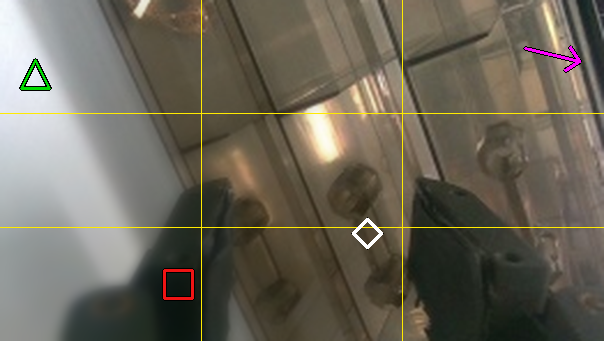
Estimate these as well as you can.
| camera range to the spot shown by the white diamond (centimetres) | 12.7 |
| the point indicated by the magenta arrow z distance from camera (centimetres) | 10.1 |
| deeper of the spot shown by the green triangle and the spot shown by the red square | spot shown by the green triangle |
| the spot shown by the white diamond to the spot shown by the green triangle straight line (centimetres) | 8.9 |
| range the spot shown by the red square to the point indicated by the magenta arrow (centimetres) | 8.7 |
